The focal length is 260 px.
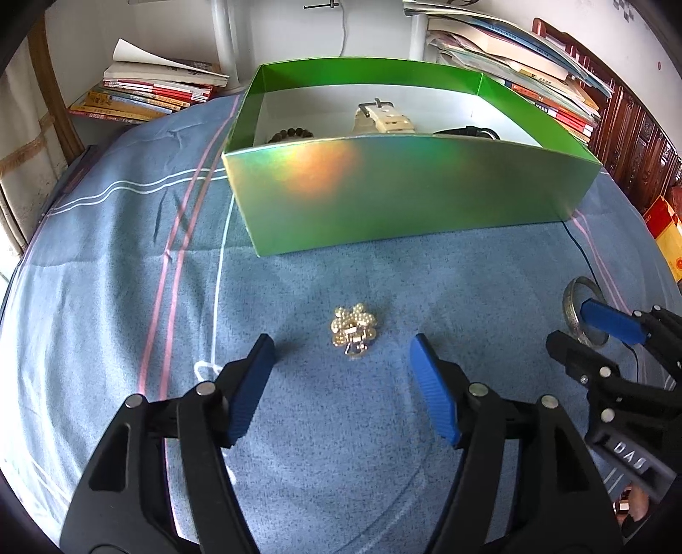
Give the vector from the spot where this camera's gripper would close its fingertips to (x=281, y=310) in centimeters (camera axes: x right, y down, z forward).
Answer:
(-3.1, -1.4, 0.5)

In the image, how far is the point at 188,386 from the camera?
0.109m

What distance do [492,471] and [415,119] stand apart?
1.068ft

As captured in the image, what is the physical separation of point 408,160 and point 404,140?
0.037 ft

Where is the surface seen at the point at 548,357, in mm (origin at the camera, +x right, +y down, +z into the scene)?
(126, 53, 115)

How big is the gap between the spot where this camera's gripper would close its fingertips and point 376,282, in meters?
0.037

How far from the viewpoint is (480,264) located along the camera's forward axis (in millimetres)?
152

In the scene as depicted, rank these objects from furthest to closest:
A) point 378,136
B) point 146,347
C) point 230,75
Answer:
point 230,75, point 146,347, point 378,136

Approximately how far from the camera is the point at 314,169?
0.353ft

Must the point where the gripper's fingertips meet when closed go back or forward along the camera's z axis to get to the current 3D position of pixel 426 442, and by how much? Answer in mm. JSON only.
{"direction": "back", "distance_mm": 33}

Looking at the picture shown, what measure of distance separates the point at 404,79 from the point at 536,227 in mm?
213

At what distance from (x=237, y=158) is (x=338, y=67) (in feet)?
0.693

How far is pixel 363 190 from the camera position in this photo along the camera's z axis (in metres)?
0.123

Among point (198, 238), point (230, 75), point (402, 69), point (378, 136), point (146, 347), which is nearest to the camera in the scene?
point (378, 136)

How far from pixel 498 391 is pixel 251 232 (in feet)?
0.512

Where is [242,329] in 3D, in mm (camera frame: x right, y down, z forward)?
(-51, 31, 128)

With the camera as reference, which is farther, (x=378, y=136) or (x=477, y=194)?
(x=477, y=194)

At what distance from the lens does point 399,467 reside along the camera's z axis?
91 millimetres

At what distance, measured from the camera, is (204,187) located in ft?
0.641

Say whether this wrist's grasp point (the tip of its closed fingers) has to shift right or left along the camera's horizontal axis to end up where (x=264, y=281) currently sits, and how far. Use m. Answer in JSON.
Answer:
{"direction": "left", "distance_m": 0.043}

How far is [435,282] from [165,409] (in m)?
0.145

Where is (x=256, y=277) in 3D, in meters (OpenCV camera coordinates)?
(-0.049, 0.004, 0.147)

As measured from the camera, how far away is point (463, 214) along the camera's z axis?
151mm

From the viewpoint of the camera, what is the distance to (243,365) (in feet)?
0.284

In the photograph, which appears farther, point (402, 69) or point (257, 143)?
point (402, 69)

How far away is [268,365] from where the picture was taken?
4.25 inches

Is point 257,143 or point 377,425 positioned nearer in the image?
point 377,425
